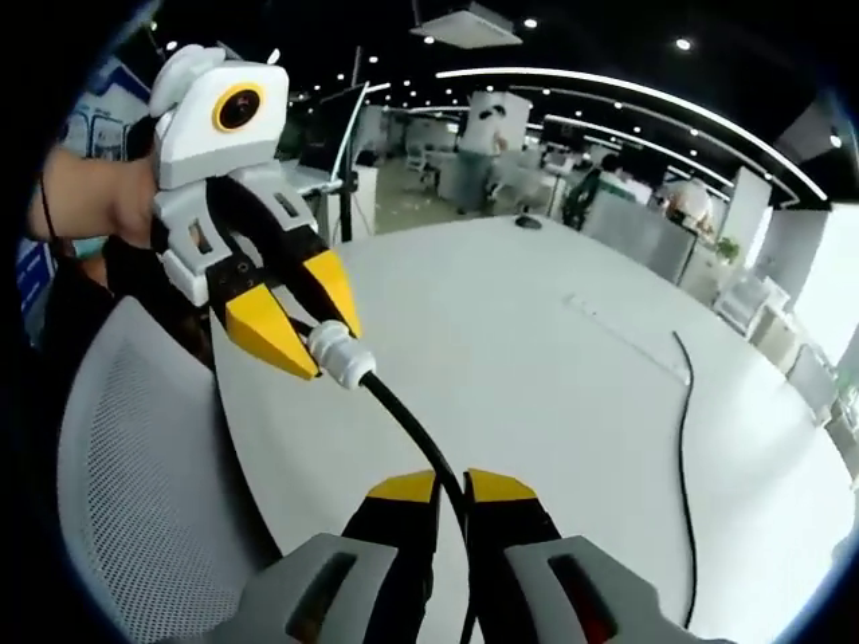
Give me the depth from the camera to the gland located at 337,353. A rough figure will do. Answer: 12 centimetres.
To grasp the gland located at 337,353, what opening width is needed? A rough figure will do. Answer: Somewhere near 2 centimetres.
